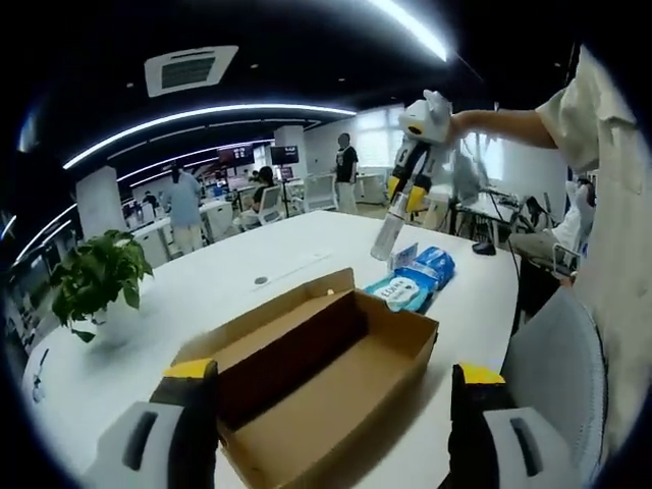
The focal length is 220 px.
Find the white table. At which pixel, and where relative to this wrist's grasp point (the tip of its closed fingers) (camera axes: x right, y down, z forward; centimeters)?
[224,274], offset (-36.7, -2.1, 52.2)

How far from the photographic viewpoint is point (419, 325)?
28.1cm

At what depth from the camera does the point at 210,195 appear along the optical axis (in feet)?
15.359

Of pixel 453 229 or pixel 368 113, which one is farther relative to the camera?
pixel 368 113

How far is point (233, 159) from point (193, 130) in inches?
97.52

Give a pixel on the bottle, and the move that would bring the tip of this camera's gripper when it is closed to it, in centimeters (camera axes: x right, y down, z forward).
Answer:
(386, 236), offset (8.8, -9.9, 23.0)

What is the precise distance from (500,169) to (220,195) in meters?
6.111

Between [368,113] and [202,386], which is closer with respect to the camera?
[202,386]

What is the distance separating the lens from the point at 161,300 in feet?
1.703

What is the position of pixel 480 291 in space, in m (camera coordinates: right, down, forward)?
(0.358, 0.065, 0.444)

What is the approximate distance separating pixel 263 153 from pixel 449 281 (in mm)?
6675

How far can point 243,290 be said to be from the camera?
547 mm

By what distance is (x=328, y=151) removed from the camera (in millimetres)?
5393

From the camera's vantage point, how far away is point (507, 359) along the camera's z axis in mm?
270

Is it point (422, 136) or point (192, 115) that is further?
point (192, 115)

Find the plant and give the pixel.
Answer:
[97, 284]

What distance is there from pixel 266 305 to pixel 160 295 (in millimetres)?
471

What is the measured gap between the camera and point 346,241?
80.2 cm

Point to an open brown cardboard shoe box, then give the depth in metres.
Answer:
[326, 372], 0.306 metres

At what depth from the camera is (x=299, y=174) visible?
5.926 meters

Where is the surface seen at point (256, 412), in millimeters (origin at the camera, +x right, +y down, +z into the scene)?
(-114, 209, 239)
